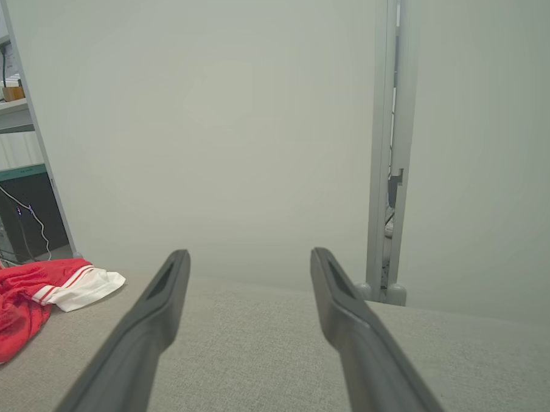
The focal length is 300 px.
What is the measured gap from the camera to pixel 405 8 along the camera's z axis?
547 mm

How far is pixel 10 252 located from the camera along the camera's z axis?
4.899 ft

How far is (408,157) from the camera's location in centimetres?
60.5

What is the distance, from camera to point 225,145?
2.302ft

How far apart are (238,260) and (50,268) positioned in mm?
430

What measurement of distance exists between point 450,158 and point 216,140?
476 millimetres

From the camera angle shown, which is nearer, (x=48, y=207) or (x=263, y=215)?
(x=263, y=215)

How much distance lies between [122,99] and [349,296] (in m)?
0.841

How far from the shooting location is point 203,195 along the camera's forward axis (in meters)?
0.757

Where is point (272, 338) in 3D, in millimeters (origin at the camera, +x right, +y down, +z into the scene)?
(-3, 148, 326)

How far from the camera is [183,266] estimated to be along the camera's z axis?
9.5 centimetres

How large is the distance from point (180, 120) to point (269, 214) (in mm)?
311

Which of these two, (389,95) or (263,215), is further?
(263,215)

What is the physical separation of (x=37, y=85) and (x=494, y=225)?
1193 mm

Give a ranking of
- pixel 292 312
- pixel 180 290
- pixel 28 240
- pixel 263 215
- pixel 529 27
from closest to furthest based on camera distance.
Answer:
pixel 180 290 → pixel 292 312 → pixel 529 27 → pixel 263 215 → pixel 28 240

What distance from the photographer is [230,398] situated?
24.6 centimetres

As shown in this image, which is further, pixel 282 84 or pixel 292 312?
pixel 282 84

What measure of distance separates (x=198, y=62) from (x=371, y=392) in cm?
73.0

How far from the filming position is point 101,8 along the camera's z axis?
70.7 centimetres

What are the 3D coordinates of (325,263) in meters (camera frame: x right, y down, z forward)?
(0.016, 0.019, 0.097)

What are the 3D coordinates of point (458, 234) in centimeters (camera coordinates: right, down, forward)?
(35.5, 5.8, 61.0)

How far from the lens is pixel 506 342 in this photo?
32.5 centimetres

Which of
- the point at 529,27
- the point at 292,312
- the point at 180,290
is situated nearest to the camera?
the point at 180,290
